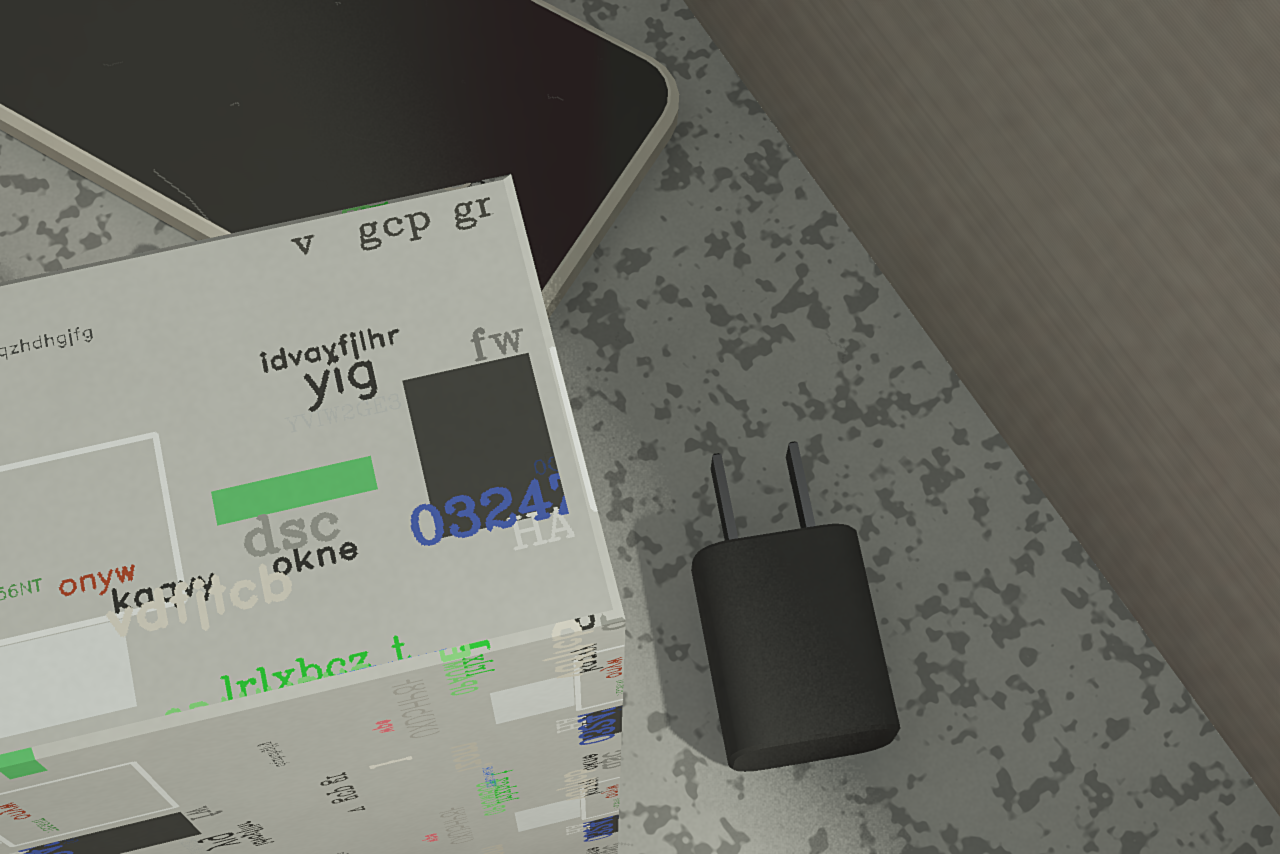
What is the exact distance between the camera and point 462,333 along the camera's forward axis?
0.549 feet

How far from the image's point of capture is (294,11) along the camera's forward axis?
36.7 cm

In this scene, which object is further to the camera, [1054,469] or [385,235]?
[1054,469]

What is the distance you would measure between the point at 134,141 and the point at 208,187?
1.6cm

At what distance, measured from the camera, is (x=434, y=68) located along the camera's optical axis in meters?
0.363

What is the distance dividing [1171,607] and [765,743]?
0.224 feet

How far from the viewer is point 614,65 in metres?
0.364

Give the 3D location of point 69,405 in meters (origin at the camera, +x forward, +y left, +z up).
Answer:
(0.164, 0.046, 0.002)

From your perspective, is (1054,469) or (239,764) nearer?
(239,764)

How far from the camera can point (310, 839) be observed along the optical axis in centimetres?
20.3

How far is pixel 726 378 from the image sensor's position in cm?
35.1

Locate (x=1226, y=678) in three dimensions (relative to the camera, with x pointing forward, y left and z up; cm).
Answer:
(31.6, -9.1, -3.9)

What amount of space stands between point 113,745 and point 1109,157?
16.0cm

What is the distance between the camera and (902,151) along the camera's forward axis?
32.4 cm

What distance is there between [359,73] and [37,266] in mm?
66

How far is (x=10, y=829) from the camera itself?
0.171 m

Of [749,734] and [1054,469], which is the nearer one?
[749,734]
